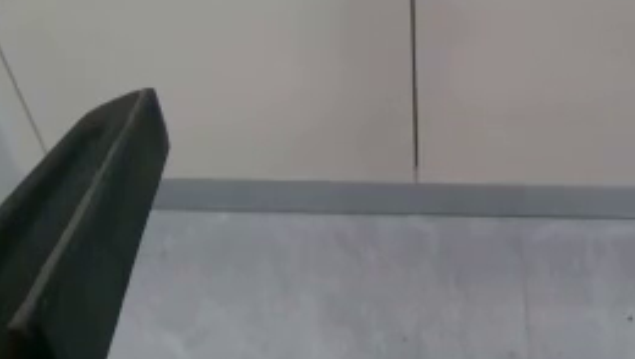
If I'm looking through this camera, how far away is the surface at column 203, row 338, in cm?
Close to 94.3 centimeters.

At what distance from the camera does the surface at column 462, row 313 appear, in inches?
Roughly 36.4 inches.

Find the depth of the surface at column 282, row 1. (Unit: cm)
Roughly 74.8 centimeters.

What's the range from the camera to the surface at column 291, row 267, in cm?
Roughly 99.4 centimeters.

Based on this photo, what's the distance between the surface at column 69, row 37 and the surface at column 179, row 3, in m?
I get 0.124 meters.

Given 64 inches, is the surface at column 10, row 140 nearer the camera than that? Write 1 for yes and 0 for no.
1

